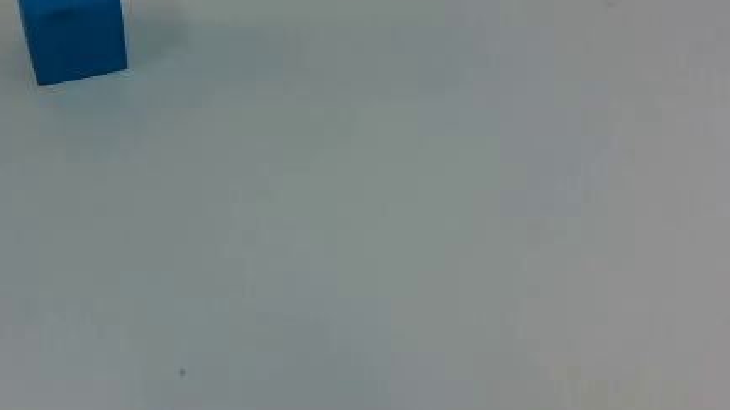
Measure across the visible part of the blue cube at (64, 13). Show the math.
Physical size: about 5.1 cm
Endpoints: (22, 22), (120, 3)
Apparent size = sqrt((120 - 22)^2 + (22 - 3)^2) = 100 px
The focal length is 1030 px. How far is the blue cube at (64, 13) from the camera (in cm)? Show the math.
Depth = focal length * physical size / apparent size = 1030 * 5.1 / 100 = 52.5 cm
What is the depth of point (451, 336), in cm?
45.5
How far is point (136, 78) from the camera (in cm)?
56.2
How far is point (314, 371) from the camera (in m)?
0.443
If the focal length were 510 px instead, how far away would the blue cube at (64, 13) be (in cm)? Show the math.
Depth = focal length * physical size / apparent size = 510 * 5.1 / 100 = 26.0 cm
